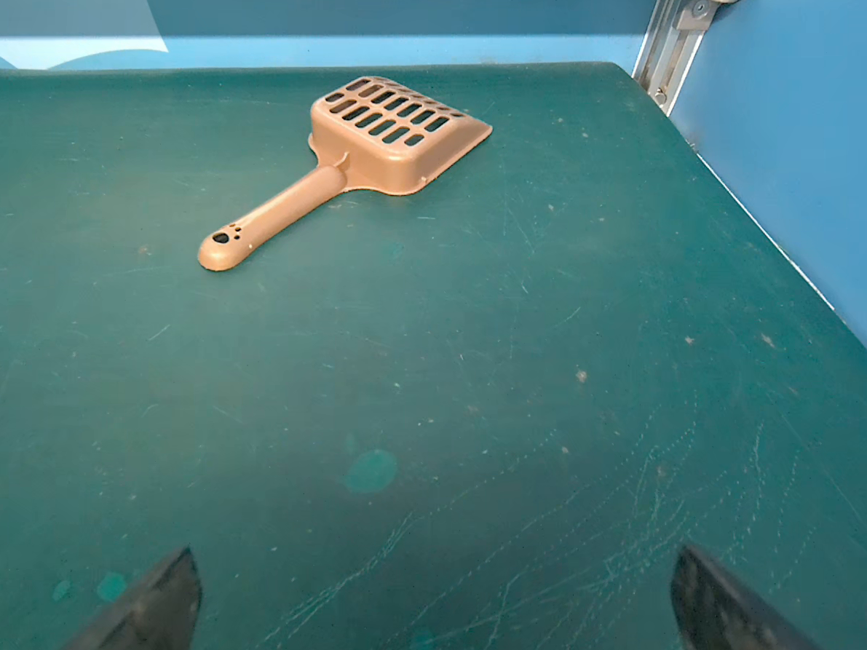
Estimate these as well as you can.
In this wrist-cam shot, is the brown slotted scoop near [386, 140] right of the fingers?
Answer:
Nope
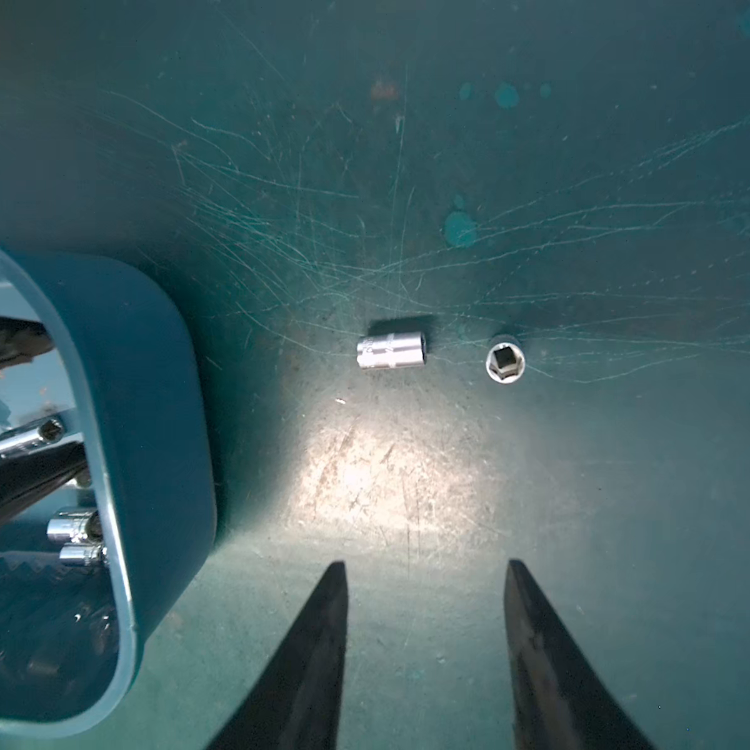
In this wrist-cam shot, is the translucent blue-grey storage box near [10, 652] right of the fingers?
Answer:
Nope
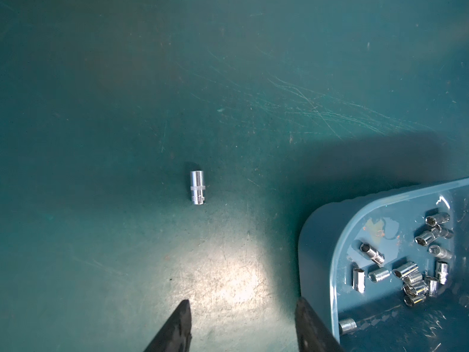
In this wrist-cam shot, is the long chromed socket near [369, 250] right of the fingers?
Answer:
Yep
